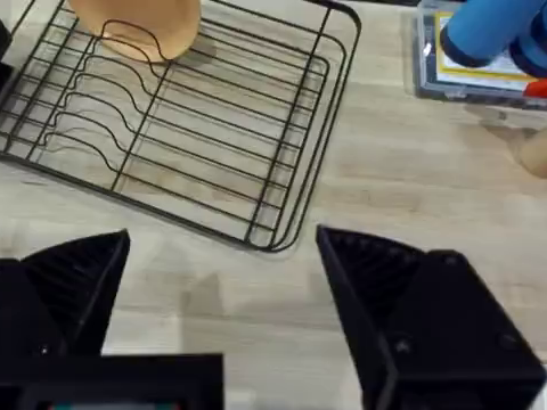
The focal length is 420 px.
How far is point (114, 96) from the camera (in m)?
0.54
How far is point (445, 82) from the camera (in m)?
0.52
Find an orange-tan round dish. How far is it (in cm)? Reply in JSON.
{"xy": [164, 18], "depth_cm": 50.7}
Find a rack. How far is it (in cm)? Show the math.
Position in the image: (190, 136)
Opposite edges: (39, 38), (328, 137)
Apparent size = sqrt((328 - 39)^2 + (137 - 38)^2) = 305 px
Actual size ≈ 40.2 cm
Distance from the camera = focal length * actual size / apparent size = 420 * 40.2 / 305 = 55.4 cm
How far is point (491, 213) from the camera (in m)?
0.51
